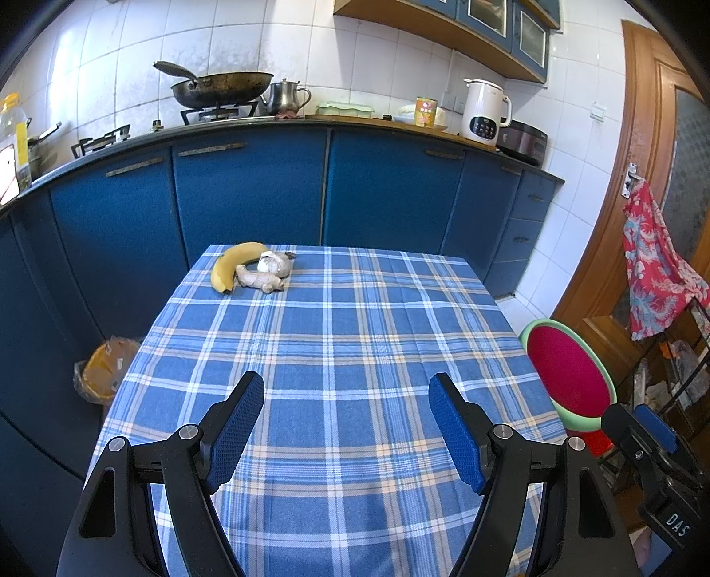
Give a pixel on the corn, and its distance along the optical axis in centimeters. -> I don't see the corn anywhere in the frame.
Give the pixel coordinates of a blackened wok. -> x=222, y=88
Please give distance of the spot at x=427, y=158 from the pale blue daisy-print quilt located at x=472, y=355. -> I can't find the pale blue daisy-print quilt in this picture.
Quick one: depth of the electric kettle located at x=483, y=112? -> 79.4cm
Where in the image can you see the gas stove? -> x=219, y=114
